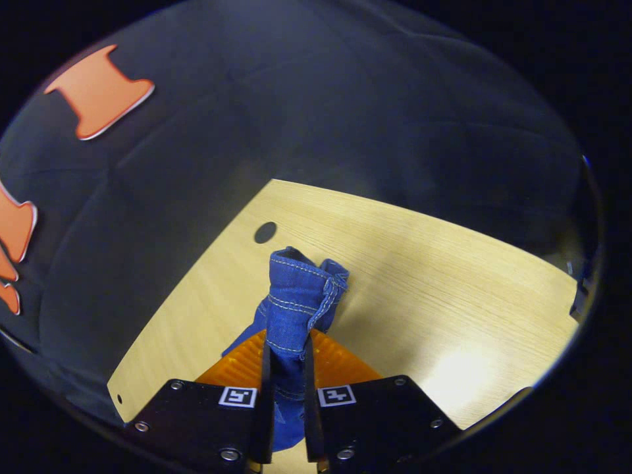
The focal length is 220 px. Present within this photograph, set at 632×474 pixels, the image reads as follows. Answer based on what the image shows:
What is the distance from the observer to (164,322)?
1.144 feet

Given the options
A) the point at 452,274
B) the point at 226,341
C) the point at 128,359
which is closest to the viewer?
the point at 452,274

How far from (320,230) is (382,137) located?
380 mm

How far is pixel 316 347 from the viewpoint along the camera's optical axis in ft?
0.356

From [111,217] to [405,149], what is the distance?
0.693 meters

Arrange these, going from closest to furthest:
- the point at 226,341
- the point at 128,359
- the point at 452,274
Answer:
the point at 452,274
the point at 226,341
the point at 128,359

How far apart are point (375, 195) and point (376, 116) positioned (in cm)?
26.7

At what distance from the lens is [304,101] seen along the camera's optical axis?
0.407 meters

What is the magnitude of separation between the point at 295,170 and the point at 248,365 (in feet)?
1.621

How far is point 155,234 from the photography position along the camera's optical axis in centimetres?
30.9

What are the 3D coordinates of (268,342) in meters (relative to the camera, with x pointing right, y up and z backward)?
(-0.026, -0.072, -0.109)

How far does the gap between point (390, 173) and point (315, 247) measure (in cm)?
40.4

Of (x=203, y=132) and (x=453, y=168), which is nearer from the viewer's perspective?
(x=203, y=132)

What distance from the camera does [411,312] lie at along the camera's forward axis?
0.195m

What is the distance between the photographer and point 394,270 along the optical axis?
9.28 inches

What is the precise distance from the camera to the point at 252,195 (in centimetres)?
44.4

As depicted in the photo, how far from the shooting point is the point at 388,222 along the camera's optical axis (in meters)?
0.283

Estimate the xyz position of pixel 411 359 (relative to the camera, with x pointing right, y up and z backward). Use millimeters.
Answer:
(101, -135, -161)

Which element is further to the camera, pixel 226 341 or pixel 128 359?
pixel 128 359

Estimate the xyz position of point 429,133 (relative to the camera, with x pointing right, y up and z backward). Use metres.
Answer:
(0.309, 0.302, -0.430)

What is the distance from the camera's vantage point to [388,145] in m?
0.505

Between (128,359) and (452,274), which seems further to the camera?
(128,359)

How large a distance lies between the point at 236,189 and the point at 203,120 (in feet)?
0.586
